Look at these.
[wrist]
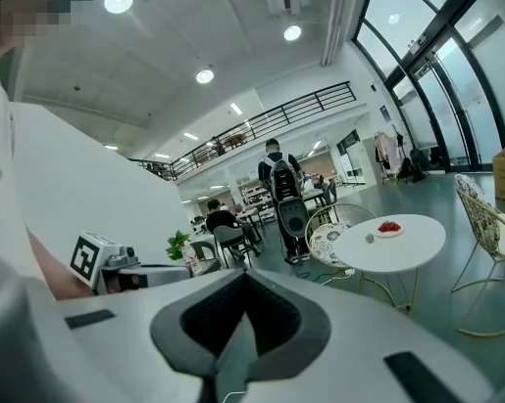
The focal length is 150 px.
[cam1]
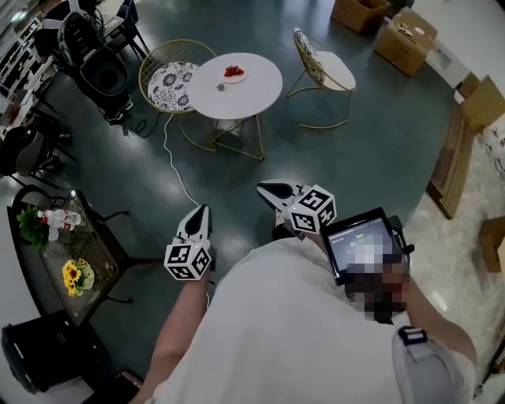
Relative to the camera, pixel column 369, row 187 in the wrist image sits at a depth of 14.0 ft.
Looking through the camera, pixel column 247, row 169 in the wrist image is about 17.2 ft away.
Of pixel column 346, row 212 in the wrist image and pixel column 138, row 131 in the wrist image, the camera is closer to pixel column 346, row 212 in the wrist image.
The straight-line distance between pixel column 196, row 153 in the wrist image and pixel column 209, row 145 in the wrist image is 2.1 ft.
